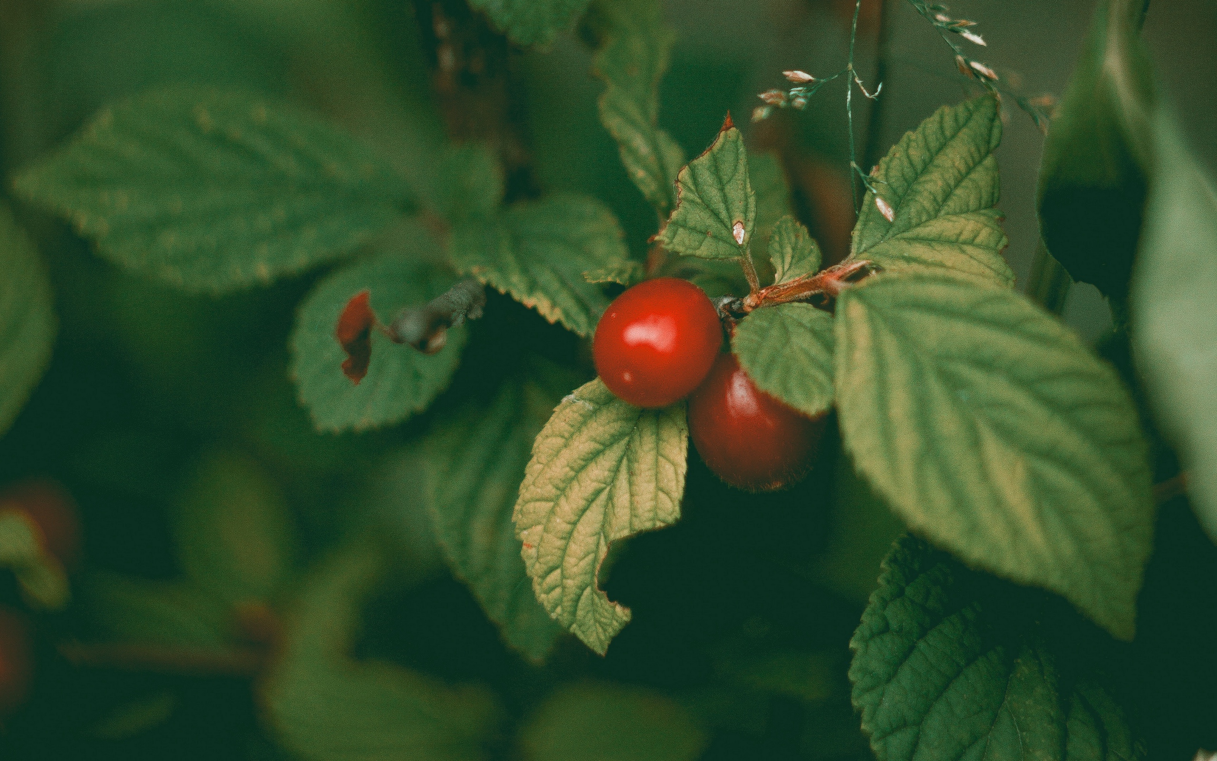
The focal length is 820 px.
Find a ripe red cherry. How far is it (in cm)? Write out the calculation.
Pixel: (750, 431)
Edges: (699, 387), (802, 476)
Span in the image = sqrt((802 - 699)^2 + (476 - 387)^2) = 136 px
Actual span: about 1.1 cm
Distance from the camera = focal length * actual span / span in the image = 820 * 1.1 / 136 = 6.6 cm
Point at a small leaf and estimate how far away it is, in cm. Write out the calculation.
Pixel: (216, 188)
Edges: (18, 177), (409, 202)
Span in the image = sqrt((409 - 18)^2 + (202 - 177)^2) = 392 px
Actual span: about 4.7 cm
Distance from the camera = focal length * actual span / span in the image = 820 * 4.7 / 392 = 9.8 cm
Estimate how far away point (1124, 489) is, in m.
0.06
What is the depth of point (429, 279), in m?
0.09
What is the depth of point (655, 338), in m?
0.06
